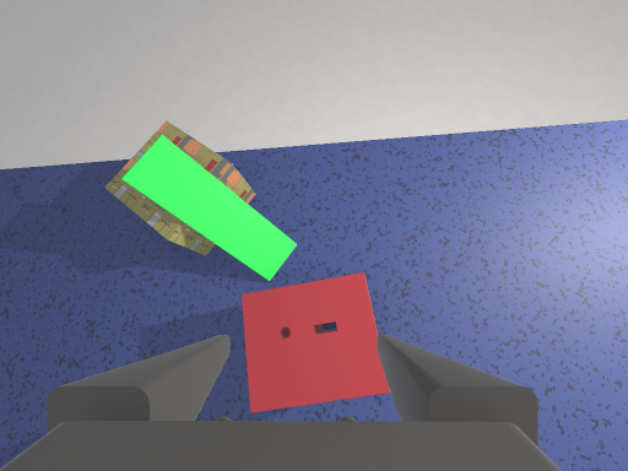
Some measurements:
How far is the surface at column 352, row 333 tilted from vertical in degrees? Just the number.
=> 90
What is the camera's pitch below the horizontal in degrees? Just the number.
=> 72
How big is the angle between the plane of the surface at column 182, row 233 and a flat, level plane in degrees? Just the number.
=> 89
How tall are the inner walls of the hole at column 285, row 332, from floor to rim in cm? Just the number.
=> 1.3
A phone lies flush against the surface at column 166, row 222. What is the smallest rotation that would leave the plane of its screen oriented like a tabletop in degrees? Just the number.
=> 0
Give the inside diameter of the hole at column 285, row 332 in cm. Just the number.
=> 0.8
